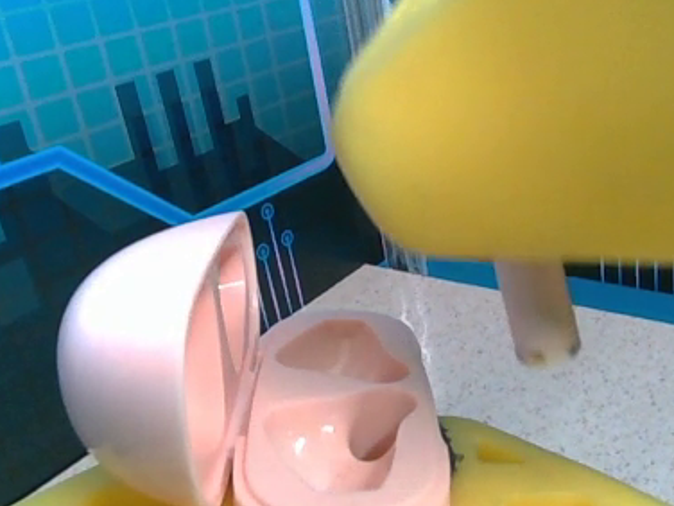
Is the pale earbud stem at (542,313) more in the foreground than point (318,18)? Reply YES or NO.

YES

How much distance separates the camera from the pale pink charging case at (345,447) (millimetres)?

Around 72 mm

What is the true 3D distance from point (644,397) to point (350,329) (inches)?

Around 21.2 in

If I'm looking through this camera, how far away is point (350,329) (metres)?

Around 0.089 m

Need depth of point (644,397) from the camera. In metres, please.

Around 0.559 m

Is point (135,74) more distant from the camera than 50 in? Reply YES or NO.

NO

